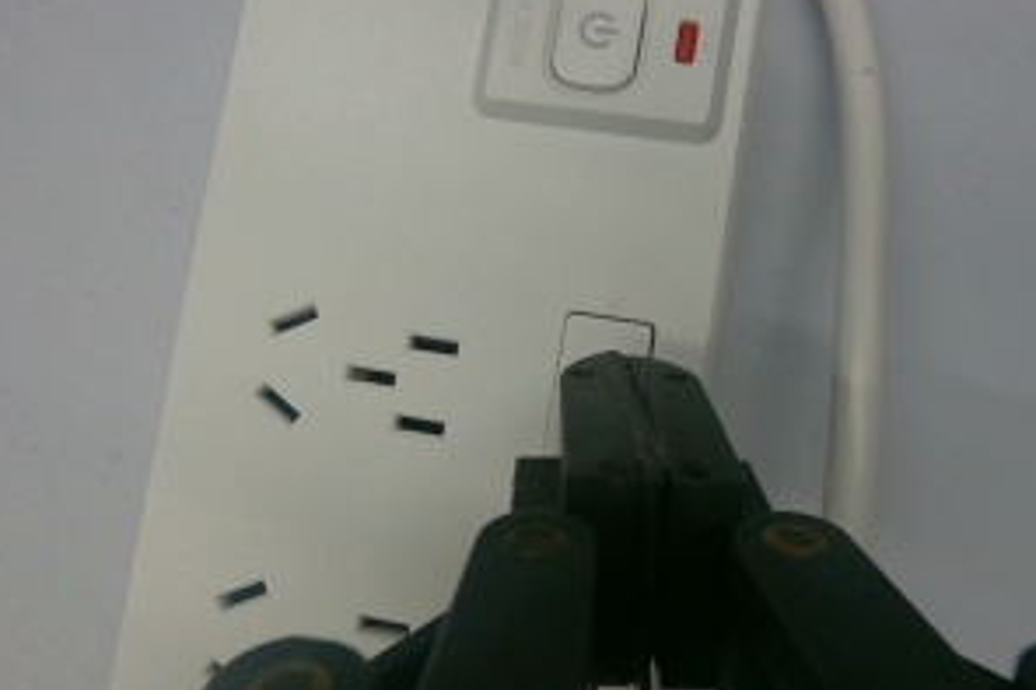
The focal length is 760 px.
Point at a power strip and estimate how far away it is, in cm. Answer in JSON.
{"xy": [467, 218], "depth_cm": 12.0}
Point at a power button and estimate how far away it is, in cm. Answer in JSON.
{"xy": [600, 19], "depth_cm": 11.7}
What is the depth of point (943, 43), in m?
0.14
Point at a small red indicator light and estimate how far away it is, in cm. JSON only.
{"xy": [687, 36], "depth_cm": 11.5}
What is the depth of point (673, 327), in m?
0.12
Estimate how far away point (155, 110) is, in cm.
15.3
